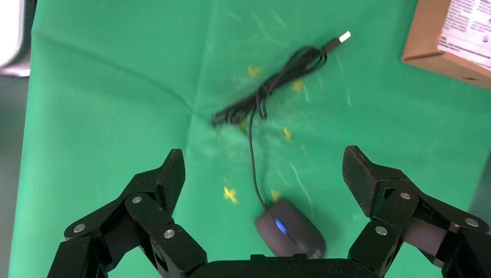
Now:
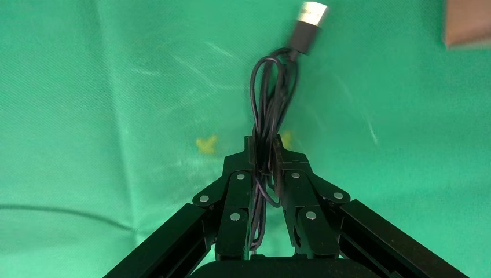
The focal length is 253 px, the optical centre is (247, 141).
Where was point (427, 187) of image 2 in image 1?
hidden
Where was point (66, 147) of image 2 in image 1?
[172, 43]
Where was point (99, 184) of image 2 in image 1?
[182, 73]
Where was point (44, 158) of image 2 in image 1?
[156, 45]
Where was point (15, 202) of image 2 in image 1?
[129, 67]
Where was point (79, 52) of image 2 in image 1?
out of view
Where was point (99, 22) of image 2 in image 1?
out of view
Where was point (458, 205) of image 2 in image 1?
hidden
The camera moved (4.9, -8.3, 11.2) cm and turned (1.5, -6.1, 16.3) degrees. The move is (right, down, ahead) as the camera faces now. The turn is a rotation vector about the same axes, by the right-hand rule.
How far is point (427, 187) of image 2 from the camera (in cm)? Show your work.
In image 1: hidden, so can't triangulate
Estimated depth: about 23.8 cm
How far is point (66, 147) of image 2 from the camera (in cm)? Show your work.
In image 1: (172, 43)
Lens distortion: small
Corrected for the turn = (172, 43) rotated by (-1.5, 6.1, -16.3) degrees = (178, 73)
Parallax in x = 178 - 66 = 112 px
Pixels from centre = 178 - 247 = -69 px
Depth = (focal length * move right - pixels from centre * move ahead) / parallax = (253 * 4.9 - (-69) * 11.2) / 112 = (1239.7 - (-772.8)) / 112 = 2012.5 / 112 = 18.0 cm
